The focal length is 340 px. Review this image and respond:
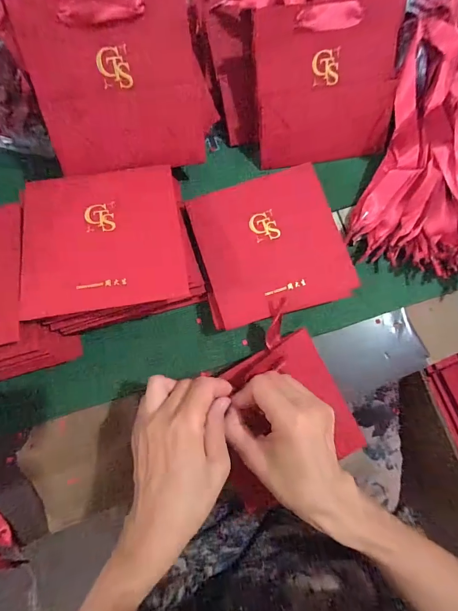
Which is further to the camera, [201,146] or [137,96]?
[201,146]

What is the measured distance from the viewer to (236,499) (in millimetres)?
404

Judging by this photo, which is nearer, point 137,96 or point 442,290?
point 137,96

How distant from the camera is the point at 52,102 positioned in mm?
282

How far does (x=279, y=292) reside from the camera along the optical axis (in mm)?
335

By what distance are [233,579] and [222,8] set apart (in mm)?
624

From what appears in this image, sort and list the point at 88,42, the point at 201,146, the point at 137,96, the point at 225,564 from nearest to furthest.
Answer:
the point at 88,42 < the point at 137,96 < the point at 201,146 < the point at 225,564

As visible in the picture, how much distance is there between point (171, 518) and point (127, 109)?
0.341 meters

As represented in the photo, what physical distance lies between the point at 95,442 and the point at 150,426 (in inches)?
5.16

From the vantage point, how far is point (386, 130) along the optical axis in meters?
0.371

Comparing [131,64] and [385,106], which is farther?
[385,106]

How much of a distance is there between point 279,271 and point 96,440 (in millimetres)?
257

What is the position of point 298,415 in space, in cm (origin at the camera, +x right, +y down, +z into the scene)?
(5.3, 8.4, 26.2)

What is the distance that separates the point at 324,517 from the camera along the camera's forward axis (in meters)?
0.268

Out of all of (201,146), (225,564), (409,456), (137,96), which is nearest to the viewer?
(137,96)

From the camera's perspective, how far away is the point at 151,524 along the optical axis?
0.237 meters

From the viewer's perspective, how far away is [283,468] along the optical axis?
0.865 ft

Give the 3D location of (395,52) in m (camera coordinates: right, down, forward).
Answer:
(0.166, -0.255, 0.346)

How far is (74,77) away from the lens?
0.922ft

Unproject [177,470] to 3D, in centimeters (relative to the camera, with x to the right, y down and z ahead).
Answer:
(-3.7, 11.8, 24.1)

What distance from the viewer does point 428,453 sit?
63.0 centimetres

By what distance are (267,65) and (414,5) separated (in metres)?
0.206

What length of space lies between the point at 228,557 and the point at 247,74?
1.791 feet
